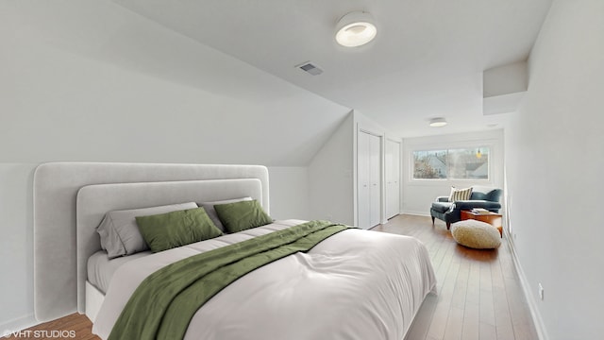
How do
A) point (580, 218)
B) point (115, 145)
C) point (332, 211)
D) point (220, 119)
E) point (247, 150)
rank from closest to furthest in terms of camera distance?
point (580, 218)
point (115, 145)
point (220, 119)
point (247, 150)
point (332, 211)

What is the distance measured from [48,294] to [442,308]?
336 cm

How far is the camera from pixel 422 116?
4.61 metres

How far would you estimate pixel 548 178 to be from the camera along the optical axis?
64.8 inches

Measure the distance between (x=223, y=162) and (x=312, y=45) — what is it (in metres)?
1.98

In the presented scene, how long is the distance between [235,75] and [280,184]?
234 centimetres

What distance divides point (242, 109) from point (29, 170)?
190 centimetres

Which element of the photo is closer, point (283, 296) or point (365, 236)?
point (283, 296)

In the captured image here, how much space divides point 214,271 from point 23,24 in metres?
1.83

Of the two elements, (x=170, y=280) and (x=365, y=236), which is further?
(x=365, y=236)

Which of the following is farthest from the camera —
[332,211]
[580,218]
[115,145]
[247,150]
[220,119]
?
[332,211]

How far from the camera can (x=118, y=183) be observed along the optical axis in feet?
7.67

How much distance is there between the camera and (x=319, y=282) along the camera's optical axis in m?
1.36

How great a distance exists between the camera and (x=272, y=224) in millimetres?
2818

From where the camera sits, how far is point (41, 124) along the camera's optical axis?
5.88 feet

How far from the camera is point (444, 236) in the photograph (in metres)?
4.47

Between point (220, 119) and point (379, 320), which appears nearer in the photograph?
point (379, 320)

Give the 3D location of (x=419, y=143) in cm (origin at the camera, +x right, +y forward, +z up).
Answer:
(325, 679, 74)

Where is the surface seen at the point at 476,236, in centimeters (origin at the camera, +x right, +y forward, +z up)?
(263, 371, -101)

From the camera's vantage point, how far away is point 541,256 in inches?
74.3

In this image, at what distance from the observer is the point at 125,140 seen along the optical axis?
2.26m

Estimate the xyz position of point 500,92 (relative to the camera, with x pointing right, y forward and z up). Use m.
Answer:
(2.05, 2.53, 0.80)

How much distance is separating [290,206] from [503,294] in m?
3.12
